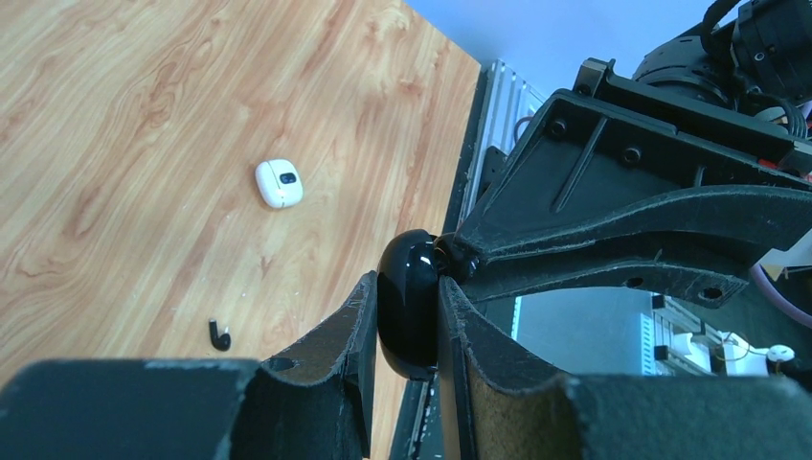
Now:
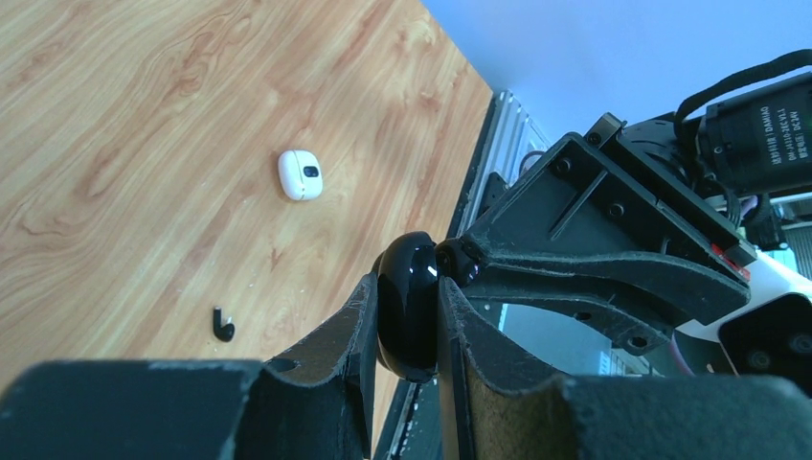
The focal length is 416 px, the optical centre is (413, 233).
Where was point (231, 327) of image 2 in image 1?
[227, 336]
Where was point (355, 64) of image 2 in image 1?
[325, 65]
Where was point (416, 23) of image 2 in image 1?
[385, 11]
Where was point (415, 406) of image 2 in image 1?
[431, 392]
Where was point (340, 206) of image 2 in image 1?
[326, 206]
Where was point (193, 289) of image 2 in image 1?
[188, 306]
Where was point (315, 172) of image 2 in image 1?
[293, 178]
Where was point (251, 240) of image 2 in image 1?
[238, 252]
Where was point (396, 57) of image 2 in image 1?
[369, 50]
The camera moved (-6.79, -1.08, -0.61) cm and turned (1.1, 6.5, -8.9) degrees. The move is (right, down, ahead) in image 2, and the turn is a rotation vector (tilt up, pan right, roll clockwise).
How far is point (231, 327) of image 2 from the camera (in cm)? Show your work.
Same point in image 1: (227, 336)
Lens distortion: small
With the camera's turn undone = (227, 336) rotated by (-1.1, -6.5, 8.9) degrees = (151, 315)
Disparity in x = 151 − 231 = -80 px
Pixels from centre = 151 − 413 = -262 px
Depth = (focal length × move right − pixels from centre × move ahead) / disparity = (416 × (-6.79) − (-262) × (-0.61)) / (-80) = (-2824.64 − 159.82) / (-80) = -2984.46 / (-80) = 37.3 cm
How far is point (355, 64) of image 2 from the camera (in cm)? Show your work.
Same point in image 1: (325, 65)
Lens distortion: small
With the camera's turn undone = (325, 65) rotated by (-1.1, -6.5, 8.9) degrees = (303, 54)
Disparity in x = 303 − 355 = -52 px
Pixels from centre = 303 − 413 = -110 px
Depth = (focal length × move right − pixels from centre × move ahead) / disparity = (416 × (-6.79) − (-110) × (-0.61)) / (-52) = (-2824.64 − 67.1) / (-52) = -2891.74 / (-52) = 55.6 cm
